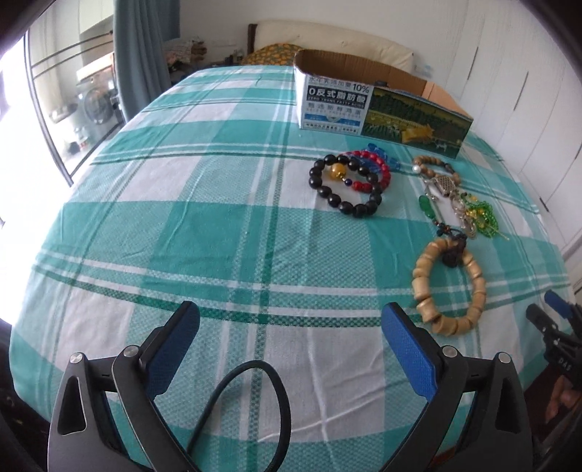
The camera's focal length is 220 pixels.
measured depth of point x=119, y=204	0.180 m
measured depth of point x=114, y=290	0.130 m
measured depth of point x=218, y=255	0.157 m
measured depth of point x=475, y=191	0.247 m
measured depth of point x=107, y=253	0.147 m
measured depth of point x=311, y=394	0.107 m
